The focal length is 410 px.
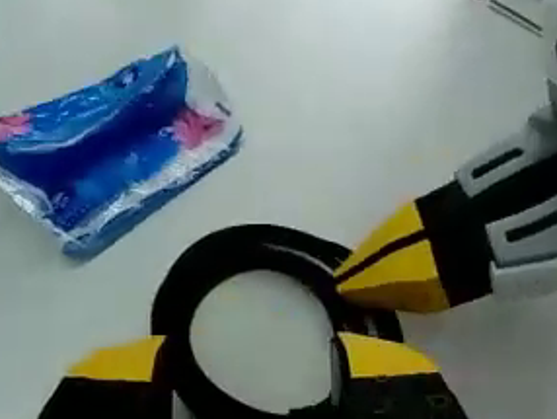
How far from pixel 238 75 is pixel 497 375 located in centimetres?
26.6

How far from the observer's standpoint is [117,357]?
95mm

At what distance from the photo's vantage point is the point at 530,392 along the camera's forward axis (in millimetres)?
170

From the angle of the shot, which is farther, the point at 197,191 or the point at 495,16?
the point at 495,16

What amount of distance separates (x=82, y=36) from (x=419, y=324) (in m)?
0.329

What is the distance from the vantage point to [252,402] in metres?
0.149

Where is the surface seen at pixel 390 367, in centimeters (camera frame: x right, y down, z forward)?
(2.8, 4.0, 9.5)

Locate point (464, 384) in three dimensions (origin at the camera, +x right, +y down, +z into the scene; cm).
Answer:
(8.9, 8.6, 17.0)

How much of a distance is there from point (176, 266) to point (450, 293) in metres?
0.112

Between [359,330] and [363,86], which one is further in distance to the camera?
[363,86]

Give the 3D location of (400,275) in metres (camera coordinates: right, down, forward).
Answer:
(0.047, 0.026, 0.154)

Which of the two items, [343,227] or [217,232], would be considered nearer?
[217,232]

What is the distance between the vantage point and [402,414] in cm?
7.9

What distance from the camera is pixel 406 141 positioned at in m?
0.290

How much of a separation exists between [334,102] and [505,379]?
0.226 metres

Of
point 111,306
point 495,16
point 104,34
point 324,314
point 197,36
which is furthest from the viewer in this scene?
point 495,16

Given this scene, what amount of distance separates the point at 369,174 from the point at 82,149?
169 millimetres

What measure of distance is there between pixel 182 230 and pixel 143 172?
4.0cm

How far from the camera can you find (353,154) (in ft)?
0.868

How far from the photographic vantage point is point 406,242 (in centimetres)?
16.7

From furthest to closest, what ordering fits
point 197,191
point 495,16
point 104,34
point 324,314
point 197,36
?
point 495,16
point 197,36
point 104,34
point 197,191
point 324,314

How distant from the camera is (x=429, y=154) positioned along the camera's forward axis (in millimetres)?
284

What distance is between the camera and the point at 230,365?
158 millimetres
